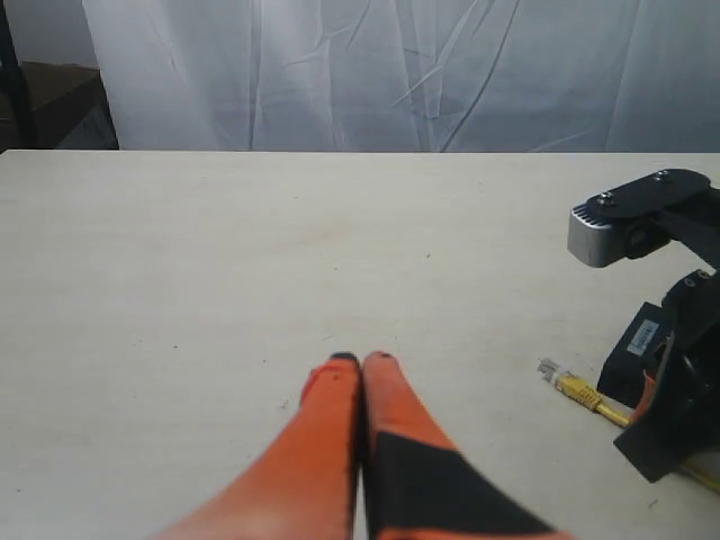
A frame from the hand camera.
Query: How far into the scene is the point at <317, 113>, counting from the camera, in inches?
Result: Maybe 31.6 inches.
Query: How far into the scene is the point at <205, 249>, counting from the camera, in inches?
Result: Maybe 19.7 inches.
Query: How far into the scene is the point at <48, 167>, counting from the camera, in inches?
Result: Maybe 25.2 inches.
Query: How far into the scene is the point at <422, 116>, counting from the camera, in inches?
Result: Maybe 31.9 inches.
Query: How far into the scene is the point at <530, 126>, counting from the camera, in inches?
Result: Maybe 32.2 inches.
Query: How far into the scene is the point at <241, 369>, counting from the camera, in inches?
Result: Maybe 14.8 inches.
